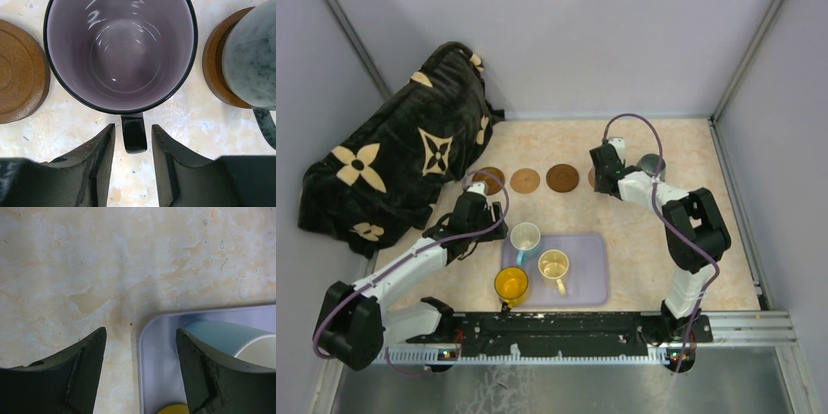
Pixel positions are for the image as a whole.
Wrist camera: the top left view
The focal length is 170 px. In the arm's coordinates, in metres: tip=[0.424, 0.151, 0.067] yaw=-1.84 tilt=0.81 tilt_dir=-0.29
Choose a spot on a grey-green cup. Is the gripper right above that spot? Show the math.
Grey-green cup: pixel (254, 56)
Going straight down, the gripper lands at: (133, 127)
Offset right in the image ≈ 0.086 m
Offset up in the image ≈ 0.057 m
Image right, in the arm's axes = (cos(yaw), sin(yaw)) = (cos(-1.84), sin(-1.84)) = (-0.266, -0.964)
Image up, in the arm's axes = (-sin(yaw), cos(yaw)) = (0.964, -0.266)
Move = offset right × image right + offset up × image up = 0.086 × (-0.266, -0.964) + 0.057 × (0.964, -0.266) = (0.032, -0.098) m
Goal = tip + move = (0.424, 0.151) + (0.032, -0.098) = (0.456, 0.053) m
Length of the move = √(0.032² + (-0.098)²) = 0.103 m
Lined up (within 0.02 m)? 0.103 ≥ 0.02, so no
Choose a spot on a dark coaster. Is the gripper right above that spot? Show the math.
Dark coaster: pixel (214, 73)
Going straight down, the gripper lands at: (133, 127)
Offset right in the image ≈ 0.088 m
Offset up in the image ≈ 0.053 m
Image right, in the arm's axes = (cos(yaw), sin(yaw)) = (cos(-1.84), sin(-1.84)) = (-0.266, -0.964)
Image up, in the arm's axes = (-sin(yaw), cos(yaw)) = (0.964, -0.266)
Move = offset right × image right + offset up × image up = 0.088 × (-0.266, -0.964) + 0.053 × (0.964, -0.266) = (0.028, -0.099) m
Goal = tip + move = (0.424, 0.151) + (0.028, -0.099) = (0.452, 0.052) m
Length of the move = √(0.028² + (-0.099)²) = 0.103 m
Lined up (within 0.02 m)? 0.103 ≥ 0.02, so no
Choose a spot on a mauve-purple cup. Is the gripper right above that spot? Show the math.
Mauve-purple cup: pixel (120, 52)
Going straight down, the gripper lands at: (133, 127)
Offset right in the image ≈ -0.013 m
Offset up in the image ≈ 0.074 m
Image right, in the arm's axes = (cos(yaw), sin(yaw)) = (cos(-1.84), sin(-1.84)) = (-0.266, -0.964)
Image up, in the arm's axes = (-sin(yaw), cos(yaw)) = (0.964, -0.266)
Move = offset right × image right + offset up × image up = -0.013 × (-0.266, -0.964) + 0.074 × (0.964, -0.266) = (0.075, -0.007) m
Goal = tip + move = (0.424, 0.151) + (0.075, -0.007) = (0.499, 0.144) m
Length of the move = √(0.075² + (-0.007)²) = 0.075 m
Lined up (within 0.02 m)? 0.075 ≥ 0.02, so no
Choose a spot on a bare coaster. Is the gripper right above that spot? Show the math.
Bare coaster: pixel (19, 73)
Going straight down, the gripper lands at: (133, 127)
Offset right in the image ≈ -0.121 m
Offset up in the image ≈ 0.051 m
Image right, in the arm's axes = (cos(yaw), sin(yaw)) = (cos(-1.84), sin(-1.84)) = (-0.266, -0.964)
Image up, in the arm's axes = (-sin(yaw), cos(yaw)) = (0.964, -0.266)
Move = offset right × image right + offset up × image up = -0.121 × (-0.266, -0.964) + 0.051 × (0.964, -0.266) = (0.081, 0.103) m
Goal = tip + move = (0.424, 0.151) + (0.081, 0.103) = (0.505, 0.254) m
Length of the move = √(0.081² + 0.103²) = 0.131 m
Lined up (within 0.02 m)? 0.131 ≥ 0.02, so no
